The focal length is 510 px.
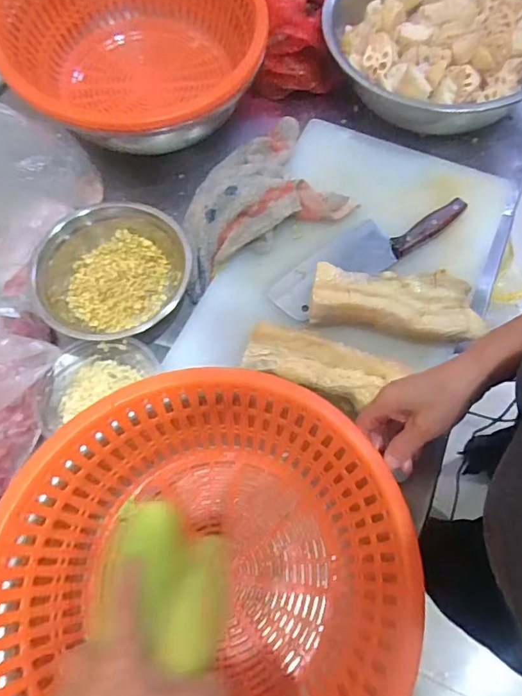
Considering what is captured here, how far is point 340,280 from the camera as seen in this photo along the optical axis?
0.613 m

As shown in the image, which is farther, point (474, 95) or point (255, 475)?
point (474, 95)

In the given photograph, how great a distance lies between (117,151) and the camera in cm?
75.3

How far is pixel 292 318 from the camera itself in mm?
647

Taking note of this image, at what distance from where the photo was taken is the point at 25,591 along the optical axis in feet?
1.583

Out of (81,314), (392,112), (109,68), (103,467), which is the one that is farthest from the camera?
(109,68)

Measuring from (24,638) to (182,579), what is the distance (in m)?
0.151

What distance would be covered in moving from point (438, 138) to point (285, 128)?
23.8cm

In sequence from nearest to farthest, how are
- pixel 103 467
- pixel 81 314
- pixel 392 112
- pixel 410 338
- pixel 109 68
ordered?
1. pixel 103 467
2. pixel 410 338
3. pixel 81 314
4. pixel 392 112
5. pixel 109 68

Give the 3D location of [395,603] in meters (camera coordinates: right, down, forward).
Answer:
(0.116, 0.218, 0.437)

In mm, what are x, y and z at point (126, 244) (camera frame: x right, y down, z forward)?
(-183, -145, 712)

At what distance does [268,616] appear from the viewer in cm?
54.6

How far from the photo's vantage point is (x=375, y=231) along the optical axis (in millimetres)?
671

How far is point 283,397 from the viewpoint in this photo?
0.501 meters

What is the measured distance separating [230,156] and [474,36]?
39.4 centimetres

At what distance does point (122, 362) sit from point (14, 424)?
133mm

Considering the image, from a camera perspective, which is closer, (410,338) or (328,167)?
(410,338)

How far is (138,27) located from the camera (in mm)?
852

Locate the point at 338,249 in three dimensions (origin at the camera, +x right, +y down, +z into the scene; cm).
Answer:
(10.6, -13.5, 67.3)

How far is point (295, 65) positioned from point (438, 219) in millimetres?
347

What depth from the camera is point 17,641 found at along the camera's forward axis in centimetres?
46.0

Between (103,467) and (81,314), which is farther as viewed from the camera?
(81,314)

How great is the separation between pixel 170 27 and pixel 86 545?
2.632ft
